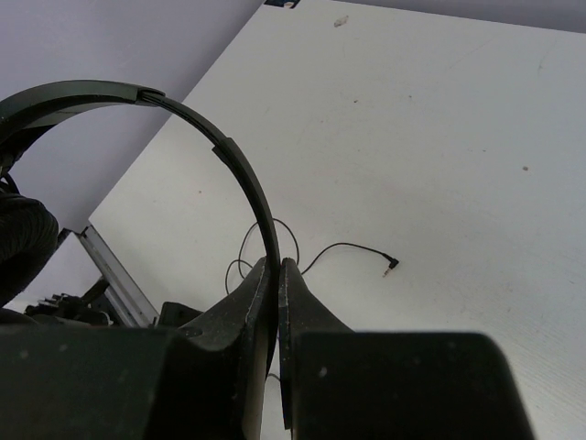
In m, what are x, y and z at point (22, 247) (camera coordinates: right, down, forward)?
(-0.112, 0.009, 0.147)

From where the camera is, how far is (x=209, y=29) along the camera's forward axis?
2.769 ft

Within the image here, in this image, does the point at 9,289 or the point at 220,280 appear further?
the point at 220,280

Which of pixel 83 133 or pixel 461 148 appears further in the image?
pixel 83 133

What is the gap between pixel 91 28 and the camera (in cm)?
68.9

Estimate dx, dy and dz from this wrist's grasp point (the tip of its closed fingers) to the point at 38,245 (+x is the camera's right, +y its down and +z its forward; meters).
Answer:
(-0.104, -0.008, 0.005)

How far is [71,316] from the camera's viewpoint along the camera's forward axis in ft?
1.386

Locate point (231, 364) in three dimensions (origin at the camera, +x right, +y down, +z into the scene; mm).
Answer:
(-8, 18, 47)

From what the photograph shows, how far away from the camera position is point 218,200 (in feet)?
2.169

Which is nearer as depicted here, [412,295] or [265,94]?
[412,295]

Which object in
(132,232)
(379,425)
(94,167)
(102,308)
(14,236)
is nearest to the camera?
(379,425)

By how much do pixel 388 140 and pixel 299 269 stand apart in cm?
24.0

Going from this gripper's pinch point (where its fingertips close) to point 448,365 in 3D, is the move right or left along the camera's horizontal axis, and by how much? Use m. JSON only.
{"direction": "right", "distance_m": 0.020}

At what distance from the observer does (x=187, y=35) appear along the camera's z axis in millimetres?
816

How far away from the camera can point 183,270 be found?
0.628m

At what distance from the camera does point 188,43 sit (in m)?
0.826

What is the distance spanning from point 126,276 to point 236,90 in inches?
17.57

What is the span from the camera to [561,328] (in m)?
0.366

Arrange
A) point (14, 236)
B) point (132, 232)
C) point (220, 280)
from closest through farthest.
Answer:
point (14, 236) < point (220, 280) < point (132, 232)

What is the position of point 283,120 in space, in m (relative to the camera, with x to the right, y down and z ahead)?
(-0.019, -0.197, 0.674)

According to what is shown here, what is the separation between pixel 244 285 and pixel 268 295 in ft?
0.037

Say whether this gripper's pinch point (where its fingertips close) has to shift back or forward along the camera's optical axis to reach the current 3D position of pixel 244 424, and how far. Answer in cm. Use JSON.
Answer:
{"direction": "back", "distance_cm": 7.9}

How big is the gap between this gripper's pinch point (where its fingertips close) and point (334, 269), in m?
0.364

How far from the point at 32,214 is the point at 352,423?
0.166 meters

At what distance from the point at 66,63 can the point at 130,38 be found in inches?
5.39

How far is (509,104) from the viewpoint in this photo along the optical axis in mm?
490
